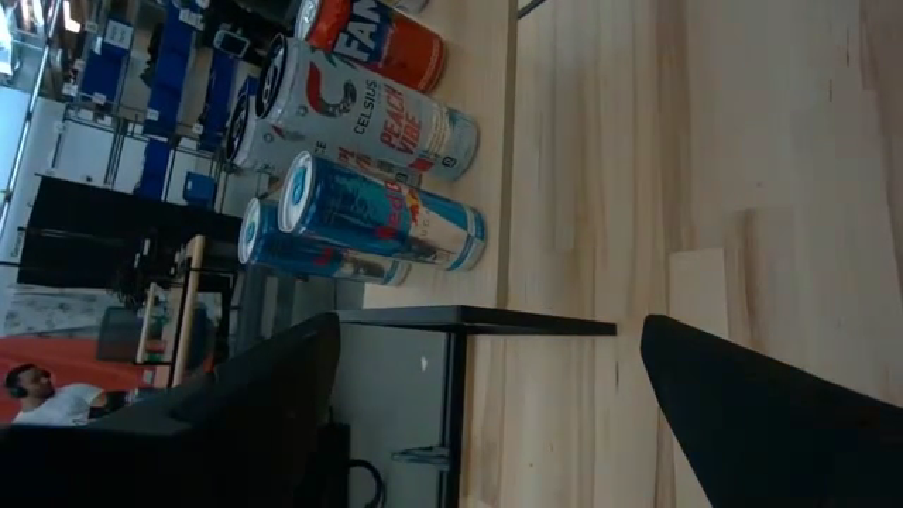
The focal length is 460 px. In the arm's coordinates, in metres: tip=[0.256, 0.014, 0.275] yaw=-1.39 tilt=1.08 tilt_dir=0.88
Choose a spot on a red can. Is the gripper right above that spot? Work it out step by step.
Red can: pixel (359, 28)
Spot straight below the gripper: (828, 401)
Error right in the image ≈ -0.179 m
Error up in the image ≈ 0.287 m
Image right, in the arm's axes = (cos(yaw), sin(yaw)) = (cos(-1.39), sin(-1.39)) = (0.180, -0.984)
Image up, in the arm's axes = (-sin(yaw), cos(yaw)) = (0.984, 0.180)
Move = error right × image right + error up × image up = -0.179 × (0.180, -0.984) + 0.287 × (0.984, 0.180) = (0.250, 0.228) m
Target = tip + move = (0.256, 0.014) + (0.250, 0.228) = (0.506, 0.242) m
Length of the move = √(0.250² + 0.228²) = 0.338 m
Lined up (within 0.02 m)? 0.338 ≥ 0.02, so no
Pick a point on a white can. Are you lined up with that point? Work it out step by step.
White can: pixel (330, 100)
Spot straight below the gripper: (828, 401)
Error right in the image ≈ -0.143 m
Error up in the image ≈ 0.173 m
Image right, in the arm's axes = (cos(yaw), sin(yaw)) = (cos(-1.39), sin(-1.39)) = (0.180, -0.984)
Image up, in the arm's axes = (-sin(yaw), cos(yaw)) = (0.984, 0.180)
Move = error right × image right + error up × image up = -0.143 × (0.180, -0.984) + 0.173 × (0.984, 0.180) = (0.144, 0.172) m
Target = tip + move = (0.256, 0.014) + (0.144, 0.172) = (0.400, 0.186) m
Length of the move = √(0.144² + 0.172²) = 0.224 m
Lined up (within 0.02 m)? 0.224 ≥ 0.02, so no
